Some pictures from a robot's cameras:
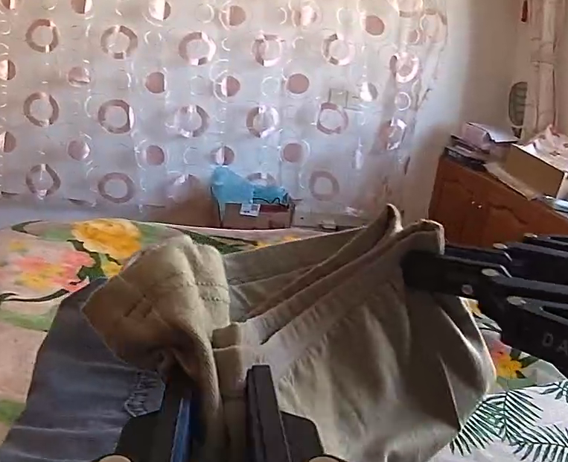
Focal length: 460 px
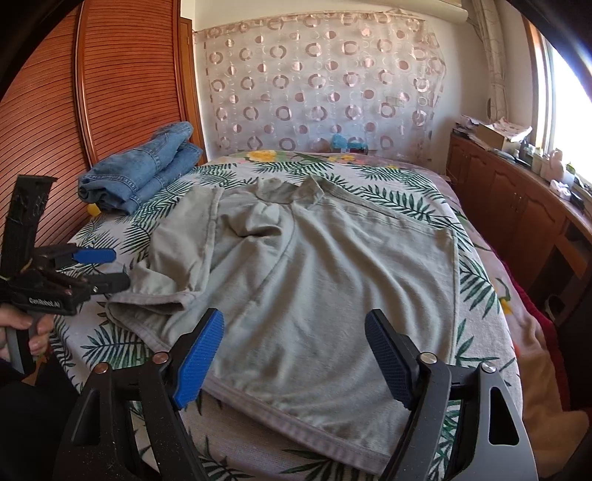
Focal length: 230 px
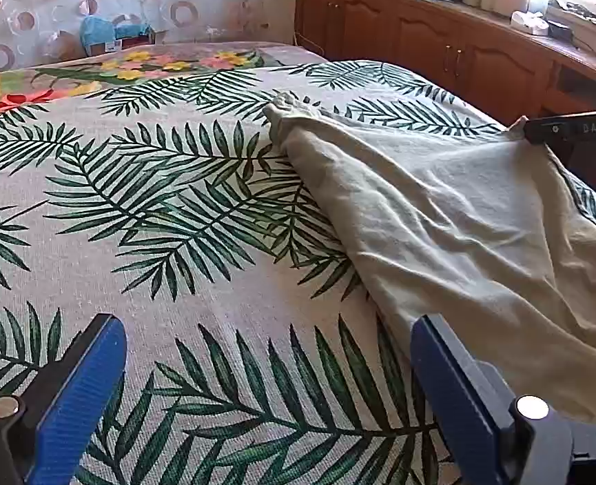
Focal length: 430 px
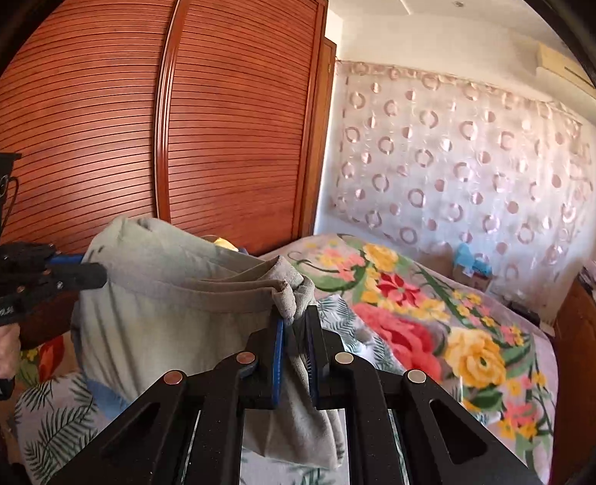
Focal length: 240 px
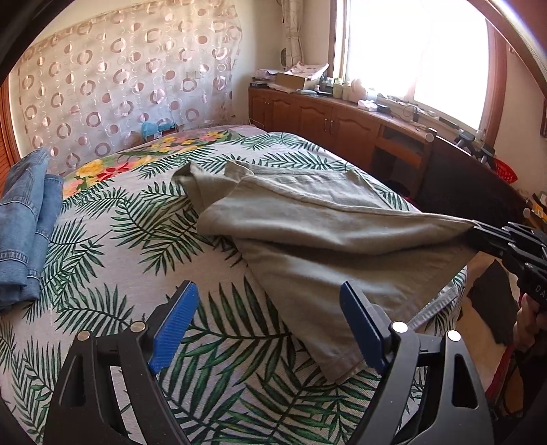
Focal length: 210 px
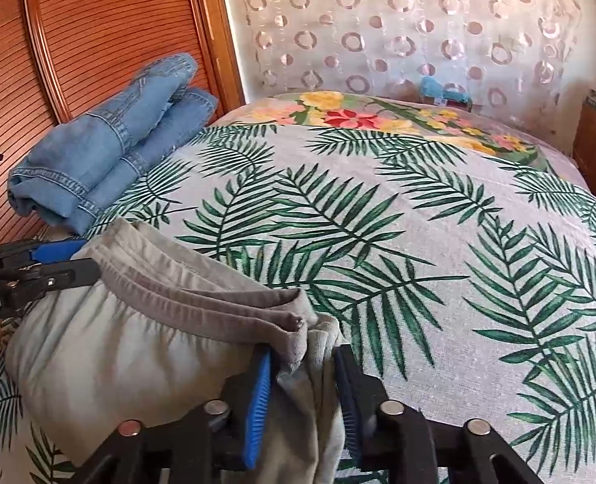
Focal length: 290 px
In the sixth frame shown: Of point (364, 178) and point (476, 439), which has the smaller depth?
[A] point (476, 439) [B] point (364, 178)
A

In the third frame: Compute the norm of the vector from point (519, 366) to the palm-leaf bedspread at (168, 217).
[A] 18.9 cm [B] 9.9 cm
A

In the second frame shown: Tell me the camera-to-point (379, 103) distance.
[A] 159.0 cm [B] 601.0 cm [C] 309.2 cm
A

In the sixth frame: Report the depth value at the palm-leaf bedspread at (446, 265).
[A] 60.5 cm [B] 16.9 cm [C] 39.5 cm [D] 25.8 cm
B

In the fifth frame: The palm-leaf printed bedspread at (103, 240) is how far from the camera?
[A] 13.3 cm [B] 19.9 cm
B

